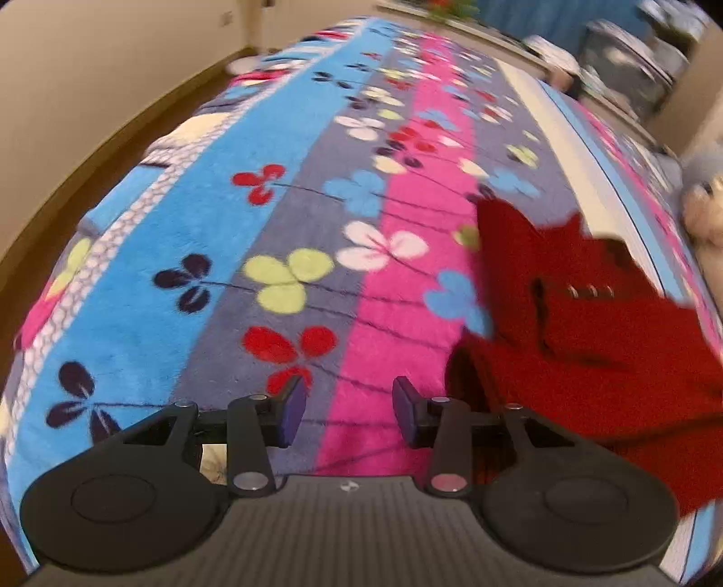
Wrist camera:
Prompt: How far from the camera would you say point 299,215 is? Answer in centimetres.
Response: 29

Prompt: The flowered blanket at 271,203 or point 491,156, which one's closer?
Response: flowered blanket at 271,203

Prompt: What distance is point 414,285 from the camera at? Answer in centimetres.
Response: 28

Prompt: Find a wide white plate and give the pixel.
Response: No wide white plate in view.

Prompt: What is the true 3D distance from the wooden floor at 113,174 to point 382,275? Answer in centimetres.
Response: 117

